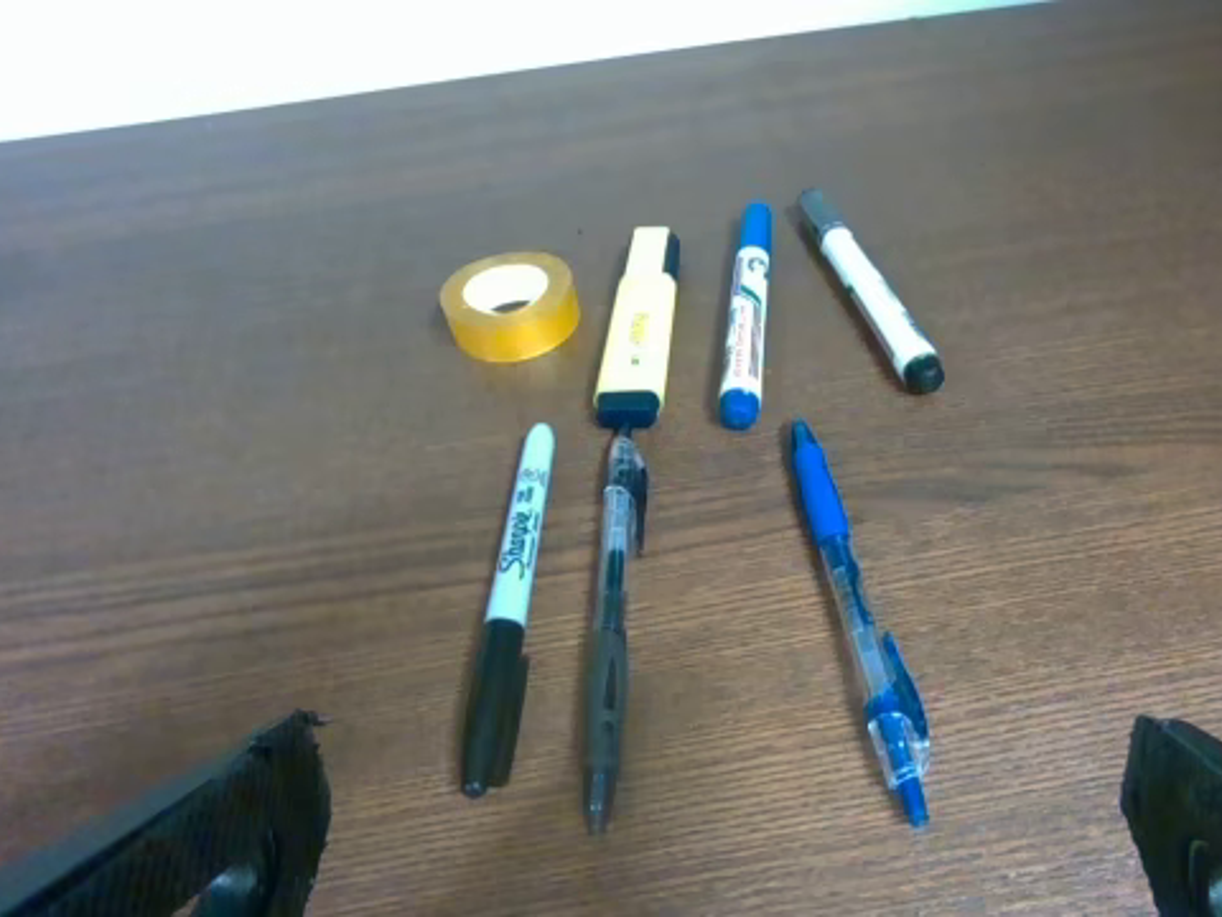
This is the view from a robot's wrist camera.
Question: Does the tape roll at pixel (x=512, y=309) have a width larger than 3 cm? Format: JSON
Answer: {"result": true}

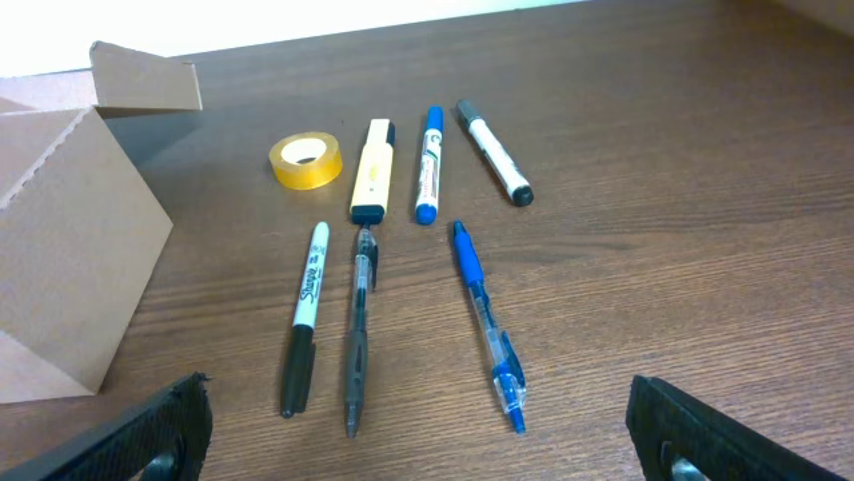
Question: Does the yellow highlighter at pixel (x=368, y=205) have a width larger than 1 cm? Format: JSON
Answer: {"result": true}

